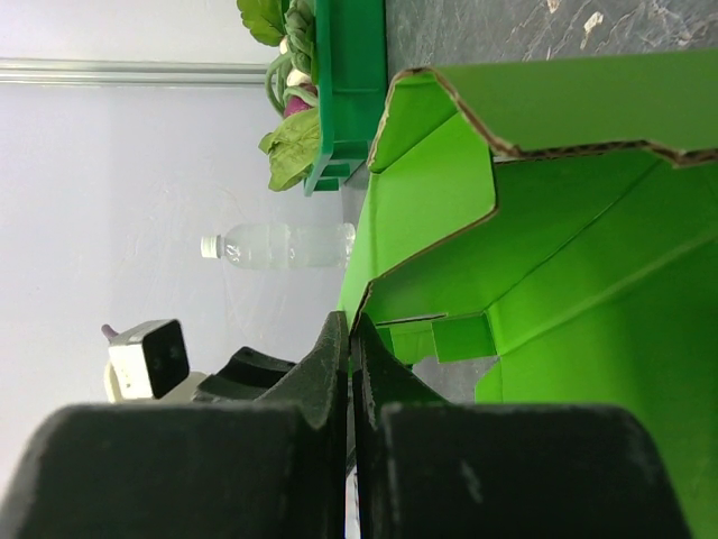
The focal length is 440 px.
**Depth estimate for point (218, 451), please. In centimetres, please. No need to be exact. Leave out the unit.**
3

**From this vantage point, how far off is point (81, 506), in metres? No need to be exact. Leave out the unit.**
0.03

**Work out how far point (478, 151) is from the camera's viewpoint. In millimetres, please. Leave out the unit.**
84

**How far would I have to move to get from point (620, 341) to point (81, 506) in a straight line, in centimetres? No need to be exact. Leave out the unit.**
14

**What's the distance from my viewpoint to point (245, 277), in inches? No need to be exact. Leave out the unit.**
30

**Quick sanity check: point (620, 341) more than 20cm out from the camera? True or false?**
false

